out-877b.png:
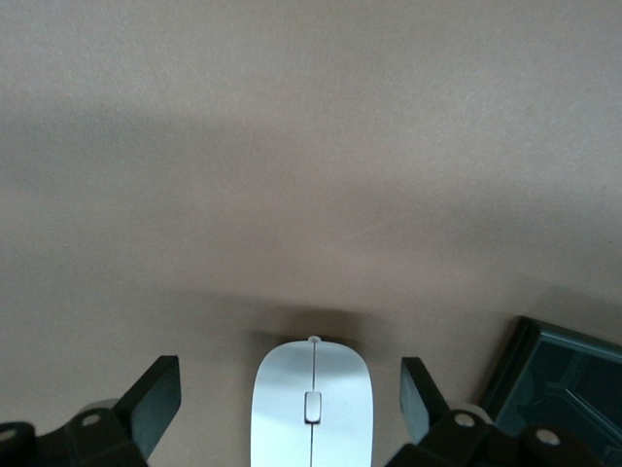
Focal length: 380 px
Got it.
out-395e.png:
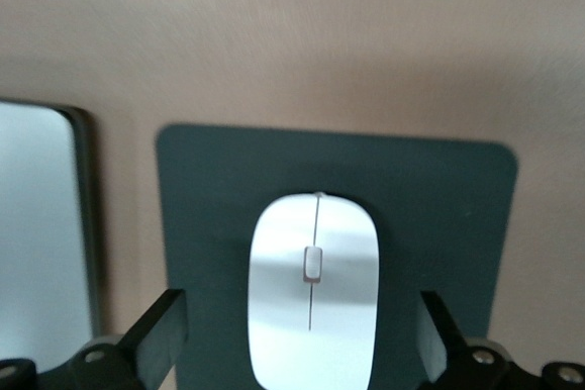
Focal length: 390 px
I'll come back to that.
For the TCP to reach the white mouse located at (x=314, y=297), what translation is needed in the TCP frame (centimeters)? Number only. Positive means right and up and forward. (0.5, 0.3, 0.8)
